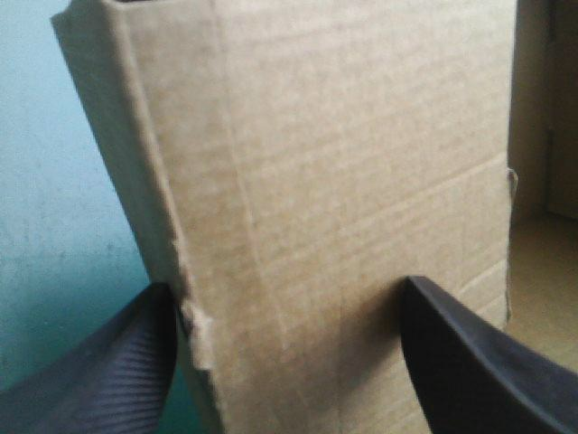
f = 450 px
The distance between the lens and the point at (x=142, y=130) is 75 mm.
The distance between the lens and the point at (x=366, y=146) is 100 mm.
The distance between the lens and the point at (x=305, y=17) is 85 mm.
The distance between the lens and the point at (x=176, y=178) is 80 mm.
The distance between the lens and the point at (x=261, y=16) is 80 mm.
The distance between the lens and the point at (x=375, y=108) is 99 mm.
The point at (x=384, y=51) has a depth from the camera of 97 mm.
